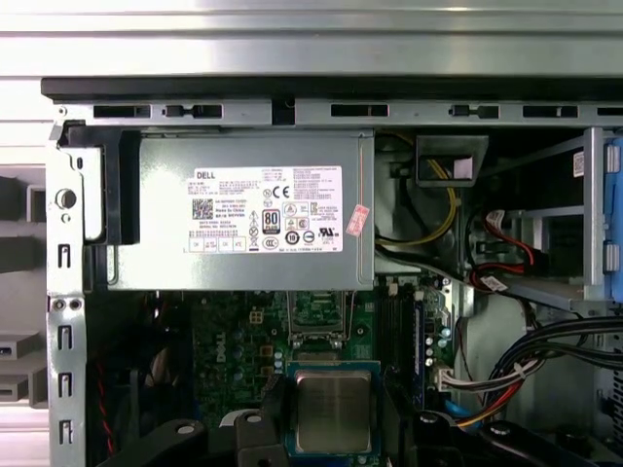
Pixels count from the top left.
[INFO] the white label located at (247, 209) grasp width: 4.2 cm
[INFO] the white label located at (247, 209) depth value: 19.2 cm
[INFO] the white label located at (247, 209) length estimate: 7.6 cm
